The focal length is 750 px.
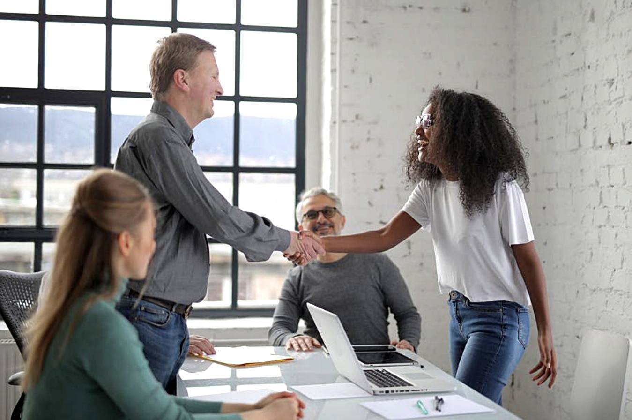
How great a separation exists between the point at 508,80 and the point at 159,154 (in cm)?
260

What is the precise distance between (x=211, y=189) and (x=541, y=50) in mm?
2400

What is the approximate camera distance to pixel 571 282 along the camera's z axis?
12.1 feet

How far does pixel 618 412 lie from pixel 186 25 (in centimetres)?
315

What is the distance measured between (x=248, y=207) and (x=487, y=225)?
2188 millimetres

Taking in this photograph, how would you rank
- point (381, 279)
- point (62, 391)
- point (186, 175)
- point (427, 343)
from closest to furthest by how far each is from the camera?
point (62, 391) < point (186, 175) < point (381, 279) < point (427, 343)

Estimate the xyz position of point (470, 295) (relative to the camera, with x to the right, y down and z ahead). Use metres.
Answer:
(0.52, 0.29, 2.52)

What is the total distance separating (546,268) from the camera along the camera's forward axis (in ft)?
12.9

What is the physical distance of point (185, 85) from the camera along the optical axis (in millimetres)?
2496

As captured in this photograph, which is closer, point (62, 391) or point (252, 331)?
point (62, 391)

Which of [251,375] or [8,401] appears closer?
[251,375]

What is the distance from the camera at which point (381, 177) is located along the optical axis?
4.20m

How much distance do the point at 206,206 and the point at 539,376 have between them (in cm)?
123

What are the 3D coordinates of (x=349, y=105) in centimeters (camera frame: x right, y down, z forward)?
(18, -58, 419)

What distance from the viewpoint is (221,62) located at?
4.46 m

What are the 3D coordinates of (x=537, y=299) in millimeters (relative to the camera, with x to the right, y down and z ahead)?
(719, 290, 2451)

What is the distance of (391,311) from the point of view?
11.5 ft

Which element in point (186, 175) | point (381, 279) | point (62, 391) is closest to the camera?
point (62, 391)

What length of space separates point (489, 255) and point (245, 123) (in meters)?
2.30

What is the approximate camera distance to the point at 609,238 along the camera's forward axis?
133 inches

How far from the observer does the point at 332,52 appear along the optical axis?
423 centimetres

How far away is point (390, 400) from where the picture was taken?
2053 mm

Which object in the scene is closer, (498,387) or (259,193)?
(498,387)
